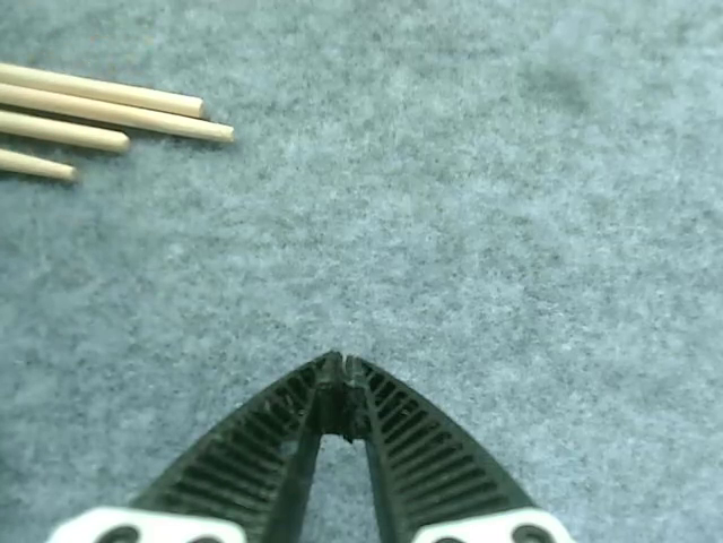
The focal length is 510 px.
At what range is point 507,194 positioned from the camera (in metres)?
0.153

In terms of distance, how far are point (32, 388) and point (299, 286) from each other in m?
0.074

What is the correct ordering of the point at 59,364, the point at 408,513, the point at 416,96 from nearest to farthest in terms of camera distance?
the point at 408,513 → the point at 59,364 → the point at 416,96

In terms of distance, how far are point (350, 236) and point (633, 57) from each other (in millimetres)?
111

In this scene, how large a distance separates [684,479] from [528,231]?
0.080 metres

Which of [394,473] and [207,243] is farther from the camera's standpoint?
[207,243]

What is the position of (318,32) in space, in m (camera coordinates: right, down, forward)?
(-0.018, -0.075, 0.160)

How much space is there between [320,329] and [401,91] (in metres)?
0.078

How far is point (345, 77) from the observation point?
158 millimetres

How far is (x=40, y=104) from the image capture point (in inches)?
5.75

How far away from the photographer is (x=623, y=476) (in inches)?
5.46

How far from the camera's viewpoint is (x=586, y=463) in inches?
5.47

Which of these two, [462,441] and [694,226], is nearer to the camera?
[462,441]

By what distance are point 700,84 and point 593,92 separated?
1.46 inches

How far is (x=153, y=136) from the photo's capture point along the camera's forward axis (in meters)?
0.150

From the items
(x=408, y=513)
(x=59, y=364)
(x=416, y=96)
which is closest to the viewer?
(x=408, y=513)

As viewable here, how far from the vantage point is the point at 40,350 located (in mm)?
136

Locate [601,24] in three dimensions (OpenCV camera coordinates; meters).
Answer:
(0.075, -0.082, 0.169)

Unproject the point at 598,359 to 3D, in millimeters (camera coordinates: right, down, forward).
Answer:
(63, 25, 145)

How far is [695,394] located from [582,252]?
0.050 m

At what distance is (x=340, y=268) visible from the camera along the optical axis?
14.5cm

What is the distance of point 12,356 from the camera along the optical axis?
0.442 feet
